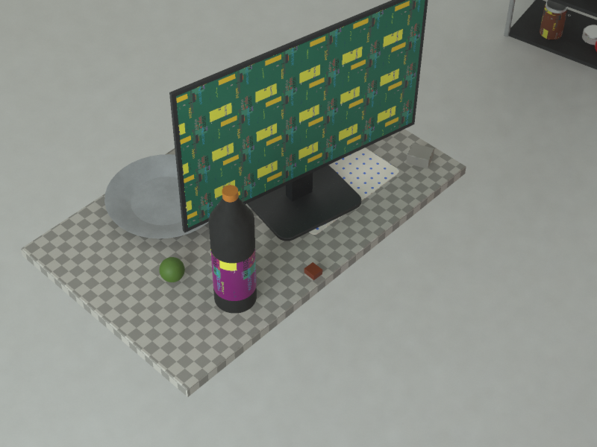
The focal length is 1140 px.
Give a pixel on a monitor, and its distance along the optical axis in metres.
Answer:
(298,119), 2.348 metres

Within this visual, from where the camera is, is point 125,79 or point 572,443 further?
point 125,79

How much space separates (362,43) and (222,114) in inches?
13.24

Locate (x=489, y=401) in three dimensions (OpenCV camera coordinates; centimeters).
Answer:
(52.7, 49.0, 314.3)

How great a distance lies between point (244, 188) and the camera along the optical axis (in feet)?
7.827

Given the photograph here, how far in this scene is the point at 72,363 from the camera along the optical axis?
3220 millimetres

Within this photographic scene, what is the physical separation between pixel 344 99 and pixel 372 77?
7.5 centimetres

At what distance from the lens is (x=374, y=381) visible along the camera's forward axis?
318.6cm

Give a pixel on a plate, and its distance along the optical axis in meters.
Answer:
(147, 198), 2.546 meters

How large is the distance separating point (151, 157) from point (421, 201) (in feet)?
2.043

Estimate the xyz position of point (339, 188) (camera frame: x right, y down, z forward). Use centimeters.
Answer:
(9.3, -7.9, 256.0)

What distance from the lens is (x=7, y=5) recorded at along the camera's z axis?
437.3 cm

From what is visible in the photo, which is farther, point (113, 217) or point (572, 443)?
point (572, 443)

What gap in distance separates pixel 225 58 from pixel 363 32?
1.920 metres

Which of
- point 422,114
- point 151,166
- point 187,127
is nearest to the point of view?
point 187,127

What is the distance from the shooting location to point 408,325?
3.321 meters

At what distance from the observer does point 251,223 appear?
2177mm

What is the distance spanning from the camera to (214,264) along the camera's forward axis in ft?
7.371

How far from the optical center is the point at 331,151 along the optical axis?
2483mm
